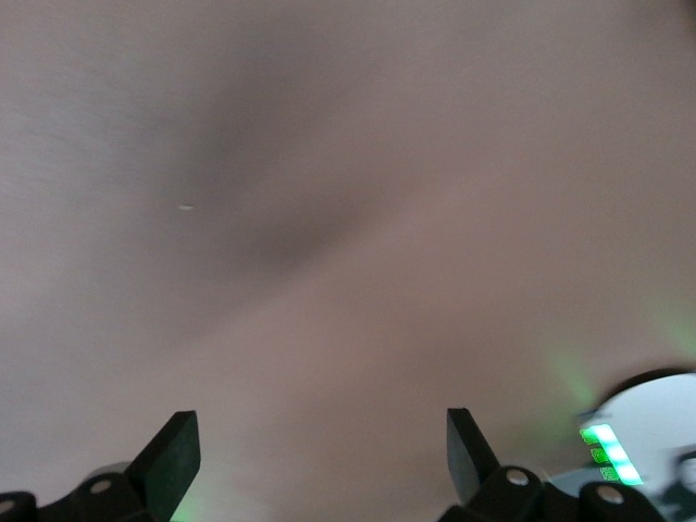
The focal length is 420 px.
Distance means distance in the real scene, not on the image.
Distance (the point at [368, 459], the point at [100, 241]): 48.8 centimetres
excess range of the point at [620, 373] relative to the point at [100, 241]: 17.4 centimetres
shallower of the point at [368, 459] and the point at [634, 433]: the point at [634, 433]
the point at [509, 479] depth (from camera): 10.2 centimetres
the point at [634, 433] to the point at [50, 326] straight line: 67.4 centimetres
